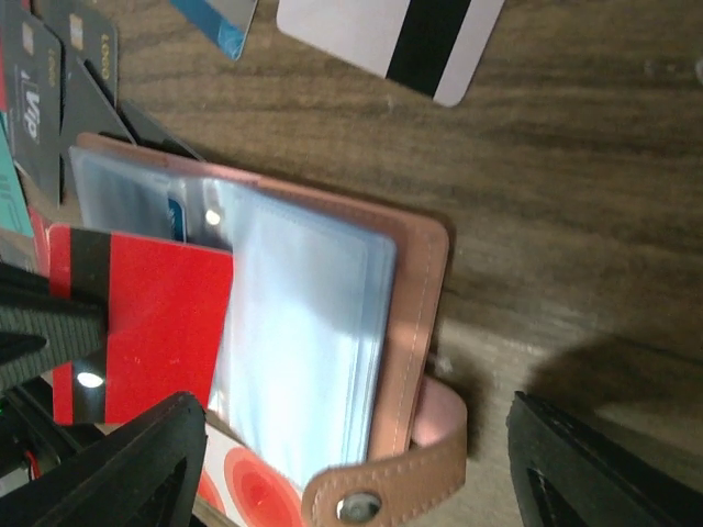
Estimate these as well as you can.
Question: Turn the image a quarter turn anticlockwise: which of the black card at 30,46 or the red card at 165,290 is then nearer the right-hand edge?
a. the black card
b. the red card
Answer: b

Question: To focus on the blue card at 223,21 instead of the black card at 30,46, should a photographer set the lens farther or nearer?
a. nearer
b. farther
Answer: a

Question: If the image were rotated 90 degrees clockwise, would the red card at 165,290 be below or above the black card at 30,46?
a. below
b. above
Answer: a

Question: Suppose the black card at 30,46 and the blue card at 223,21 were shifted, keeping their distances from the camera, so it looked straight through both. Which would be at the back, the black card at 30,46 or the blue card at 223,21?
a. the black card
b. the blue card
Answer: a

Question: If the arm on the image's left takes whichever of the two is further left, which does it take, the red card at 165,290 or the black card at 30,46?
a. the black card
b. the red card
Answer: a

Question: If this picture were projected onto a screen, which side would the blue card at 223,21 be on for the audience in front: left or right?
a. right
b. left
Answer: b

